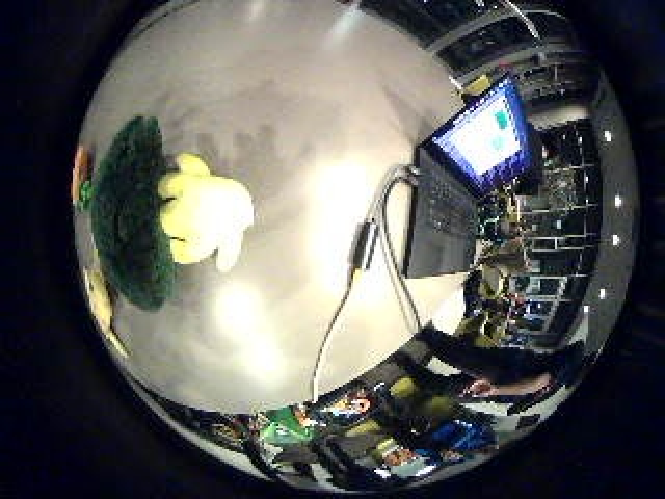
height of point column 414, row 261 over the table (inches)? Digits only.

0.6

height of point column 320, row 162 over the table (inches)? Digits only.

0.0

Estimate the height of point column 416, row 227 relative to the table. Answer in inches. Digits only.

0.6

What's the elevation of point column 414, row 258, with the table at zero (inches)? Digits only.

0.6

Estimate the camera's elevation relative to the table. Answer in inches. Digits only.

7.1

